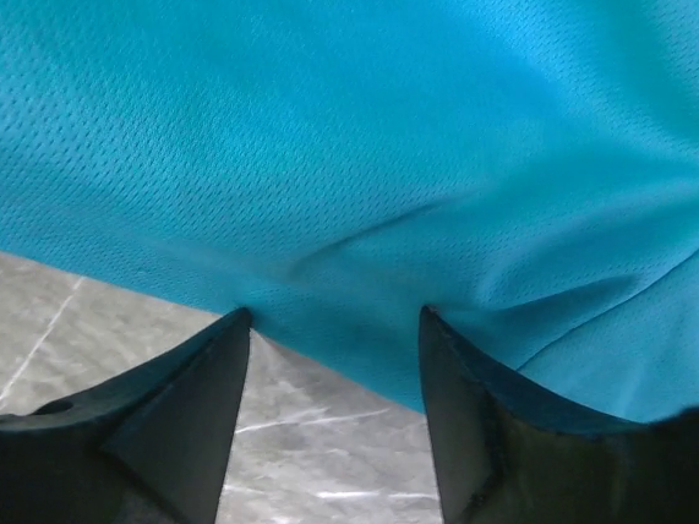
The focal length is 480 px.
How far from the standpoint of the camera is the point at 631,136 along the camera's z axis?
120 millimetres

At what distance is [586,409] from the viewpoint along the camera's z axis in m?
0.077

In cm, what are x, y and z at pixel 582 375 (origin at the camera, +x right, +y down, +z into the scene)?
(7.6, 3.7, 15.6)

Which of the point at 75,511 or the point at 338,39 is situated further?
the point at 338,39

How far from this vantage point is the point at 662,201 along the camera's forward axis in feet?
0.420

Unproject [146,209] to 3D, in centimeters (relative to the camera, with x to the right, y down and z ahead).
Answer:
(-5.3, -1.4, 12.5)

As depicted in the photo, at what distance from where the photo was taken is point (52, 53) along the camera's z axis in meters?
0.111

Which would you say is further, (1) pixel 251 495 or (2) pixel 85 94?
(1) pixel 251 495

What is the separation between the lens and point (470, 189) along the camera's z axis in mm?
126

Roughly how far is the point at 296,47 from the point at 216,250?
57 mm

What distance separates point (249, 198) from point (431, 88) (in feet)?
0.174

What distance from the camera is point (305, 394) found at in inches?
6.70

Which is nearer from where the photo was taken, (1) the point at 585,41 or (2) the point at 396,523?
(1) the point at 585,41

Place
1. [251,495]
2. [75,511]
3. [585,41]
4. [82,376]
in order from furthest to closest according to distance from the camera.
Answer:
[251,495]
[82,376]
[585,41]
[75,511]

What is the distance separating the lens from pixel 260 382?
0.555 feet

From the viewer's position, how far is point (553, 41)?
0.110 m

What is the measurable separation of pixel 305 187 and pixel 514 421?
0.257 feet

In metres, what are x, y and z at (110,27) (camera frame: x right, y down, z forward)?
(-0.055, -0.054, 0.111)

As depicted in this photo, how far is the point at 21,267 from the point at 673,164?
0.193 m

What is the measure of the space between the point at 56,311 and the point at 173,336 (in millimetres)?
40

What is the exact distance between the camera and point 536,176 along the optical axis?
0.412ft

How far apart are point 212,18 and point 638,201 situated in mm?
117

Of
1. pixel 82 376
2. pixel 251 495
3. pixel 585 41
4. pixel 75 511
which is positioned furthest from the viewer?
pixel 251 495
